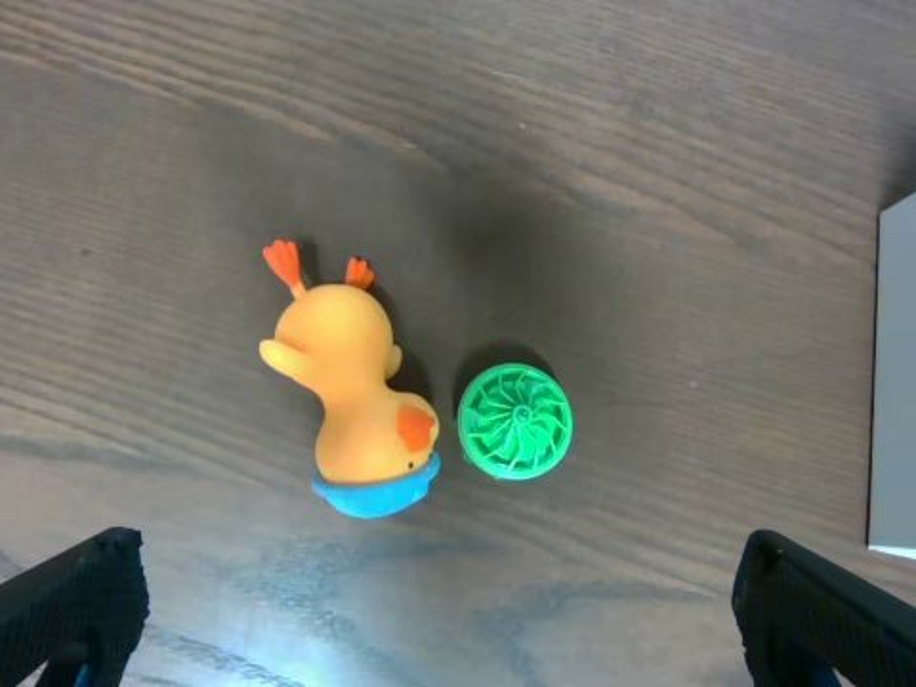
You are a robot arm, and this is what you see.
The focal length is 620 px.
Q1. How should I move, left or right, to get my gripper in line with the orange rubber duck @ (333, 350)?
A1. left

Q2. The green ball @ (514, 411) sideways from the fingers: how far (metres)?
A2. right 0.036

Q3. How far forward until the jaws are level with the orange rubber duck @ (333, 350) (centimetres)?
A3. 15.8

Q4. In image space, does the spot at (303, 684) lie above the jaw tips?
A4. no

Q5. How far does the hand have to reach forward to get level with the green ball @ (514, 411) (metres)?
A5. 0.159

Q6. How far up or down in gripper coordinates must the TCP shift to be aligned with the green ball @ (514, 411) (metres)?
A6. down 0.072

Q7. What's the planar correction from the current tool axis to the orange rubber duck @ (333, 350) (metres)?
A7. left 0.040 and down 0.043

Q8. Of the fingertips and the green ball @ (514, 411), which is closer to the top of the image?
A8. the green ball @ (514, 411)

